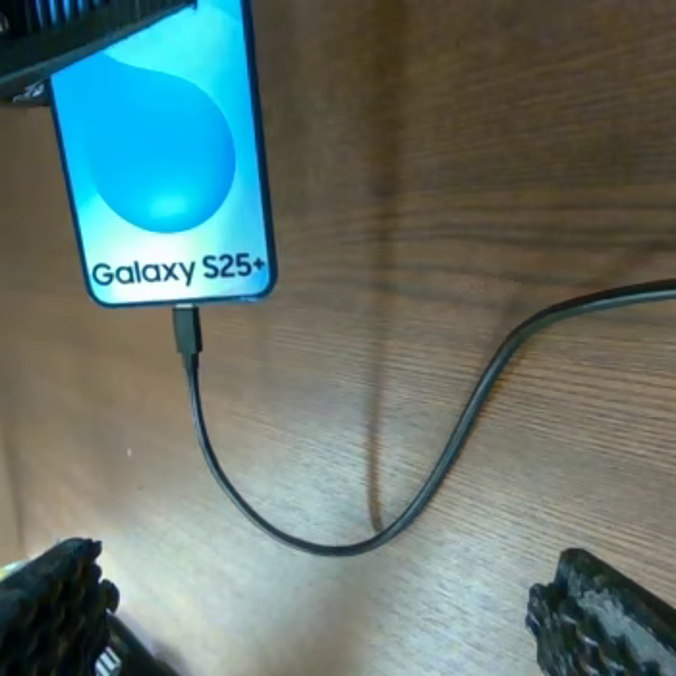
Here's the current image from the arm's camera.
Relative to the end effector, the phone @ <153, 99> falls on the left.
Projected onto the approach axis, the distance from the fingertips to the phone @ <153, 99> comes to 6.4 in.
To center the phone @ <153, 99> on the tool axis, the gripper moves 2.5 in to the left and 2.3 in up.
